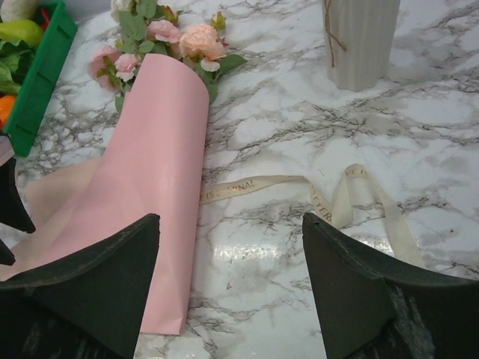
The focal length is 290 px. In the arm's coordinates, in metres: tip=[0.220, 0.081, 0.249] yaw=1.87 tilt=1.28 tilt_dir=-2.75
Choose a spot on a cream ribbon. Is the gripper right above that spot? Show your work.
Cream ribbon: pixel (337, 213)
Where the gripper would land: (296, 268)
Gap right in the picture ≈ 0.055 m
Gap up in the picture ≈ 0.060 m
Picture right, in the arm's axes = (cos(yaw), sin(yaw)) = (cos(1.87), sin(1.87)) = (-0.295, 0.956)
Picture up, in the arm's axes = (-sin(yaw), cos(yaw)) = (-0.956, -0.295)
Move = gap right × picture right + gap up × picture up = 0.055 × (-0.295, 0.956) + 0.060 × (-0.956, -0.295) = (-0.074, 0.035) m
Target = tip + move = (0.220, 0.081) + (-0.074, 0.035) = (0.146, 0.116) m
Distance to move = √((-0.074)² + 0.035²) = 0.082 m
Lined up (within 0.02 m)? 0.082 ≥ 0.02, so no
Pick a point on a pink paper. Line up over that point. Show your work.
Pink paper: pixel (150, 166)
Where the gripper would land: (296, 268)
Gap right in the picture ≈ -0.176 m
Gap up in the picture ≈ 0.136 m
Picture right, in the arm's axes = (cos(yaw), sin(yaw)) = (cos(1.87), sin(1.87)) = (-0.295, 0.956)
Picture up, in the arm's axes = (-sin(yaw), cos(yaw)) = (-0.956, -0.295)
Move = gap right × picture right + gap up × picture up = -0.176 × (-0.295, 0.956) + 0.136 × (-0.956, -0.295) = (-0.078, -0.208) m
Target = tip + move = (0.220, 0.081) + (-0.078, -0.208) = (0.142, -0.127) m
Distance to move = √((-0.078)² + (-0.208)²) = 0.222 m
Already lined up (within 0.02 m)? 0.222 ≥ 0.02, so no
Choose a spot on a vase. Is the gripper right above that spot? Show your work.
Vase: pixel (360, 26)
Where the gripper would land: (296, 268)
Gap right in the picture ≈ 0.106 m
Gap up in the picture ≈ 0.234 m
Picture right, in the arm's axes = (cos(yaw), sin(yaw)) = (cos(1.87), sin(1.87)) = (-0.295, 0.956)
Picture up, in the arm's axes = (-sin(yaw), cos(yaw)) = (-0.956, -0.295)
Move = gap right × picture right + gap up × picture up = 0.106 × (-0.295, 0.956) + 0.234 × (-0.956, -0.295) = (-0.255, 0.032) m
Target = tip + move = (0.220, 0.081) + (-0.255, 0.032) = (-0.035, 0.113) m
Distance to move = √((-0.255)² + 0.032²) = 0.257 m
Lined up (within 0.02 m)? 0.257 ≥ 0.02, so no
